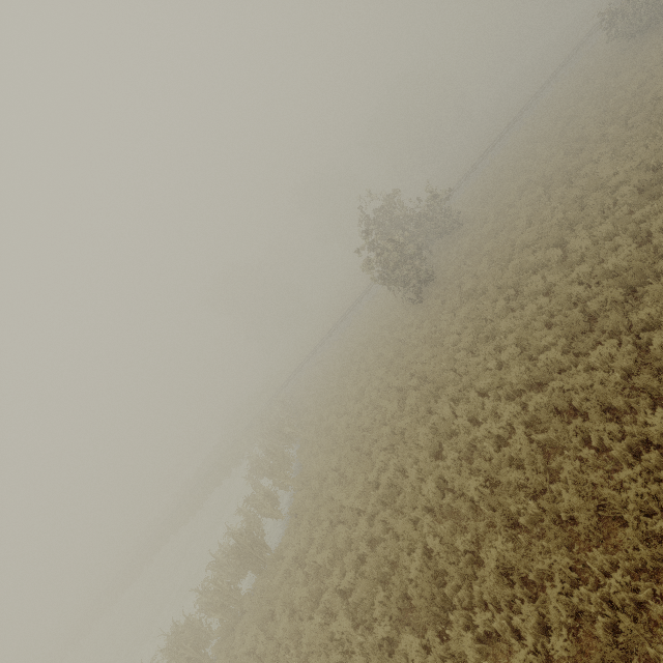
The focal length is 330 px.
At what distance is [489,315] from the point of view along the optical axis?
1362 cm

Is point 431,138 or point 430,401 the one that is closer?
point 430,401

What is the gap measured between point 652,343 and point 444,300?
11287 millimetres

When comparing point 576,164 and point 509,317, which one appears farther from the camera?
point 576,164

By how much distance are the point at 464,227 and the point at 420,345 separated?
37.4ft

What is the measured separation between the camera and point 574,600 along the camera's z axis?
5.53 m

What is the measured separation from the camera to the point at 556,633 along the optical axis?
5496 mm

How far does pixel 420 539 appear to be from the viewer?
29.2 ft

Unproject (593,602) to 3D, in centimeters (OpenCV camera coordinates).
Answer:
(424, 439, 538)

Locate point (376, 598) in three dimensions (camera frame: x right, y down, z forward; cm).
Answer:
(113, 670, 833)

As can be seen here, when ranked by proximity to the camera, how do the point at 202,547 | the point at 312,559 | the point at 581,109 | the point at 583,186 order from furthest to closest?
the point at 202,547 → the point at 581,109 → the point at 583,186 → the point at 312,559

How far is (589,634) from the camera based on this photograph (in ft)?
17.7

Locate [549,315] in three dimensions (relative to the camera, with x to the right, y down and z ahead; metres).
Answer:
(7.25, -0.53, 11.02)

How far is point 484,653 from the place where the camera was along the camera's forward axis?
6.11 meters

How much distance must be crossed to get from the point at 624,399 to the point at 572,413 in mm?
1206

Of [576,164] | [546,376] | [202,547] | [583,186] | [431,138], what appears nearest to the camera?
[546,376]

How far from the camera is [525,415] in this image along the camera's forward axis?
925 cm

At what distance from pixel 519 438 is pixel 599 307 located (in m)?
4.40

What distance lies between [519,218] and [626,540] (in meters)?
16.7

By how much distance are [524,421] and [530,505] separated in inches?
95.6

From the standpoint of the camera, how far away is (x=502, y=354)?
35.3 feet

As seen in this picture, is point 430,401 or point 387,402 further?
point 387,402
